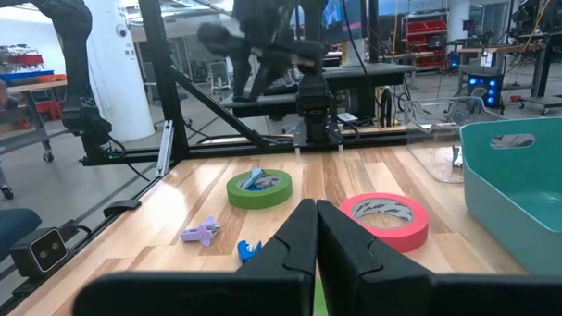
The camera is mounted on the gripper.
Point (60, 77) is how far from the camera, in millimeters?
3293 mm
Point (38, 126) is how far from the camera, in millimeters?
3515 mm
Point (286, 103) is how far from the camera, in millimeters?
1133 mm
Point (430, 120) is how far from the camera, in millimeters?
672 mm
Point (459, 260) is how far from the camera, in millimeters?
339 mm
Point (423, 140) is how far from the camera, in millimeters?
651 mm
